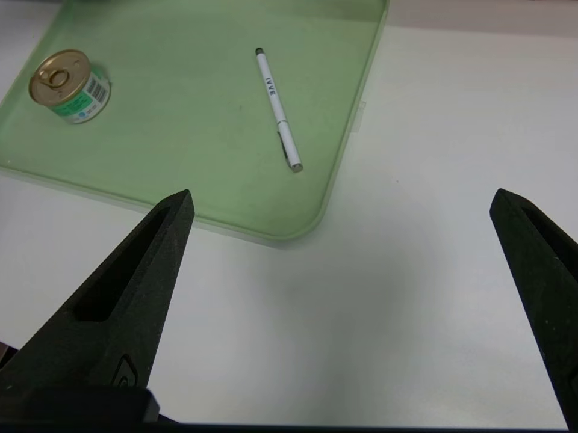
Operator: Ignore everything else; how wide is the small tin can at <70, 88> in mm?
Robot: 73 mm
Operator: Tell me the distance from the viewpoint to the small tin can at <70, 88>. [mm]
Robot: 366 mm
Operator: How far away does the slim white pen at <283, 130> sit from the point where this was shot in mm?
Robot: 328 mm
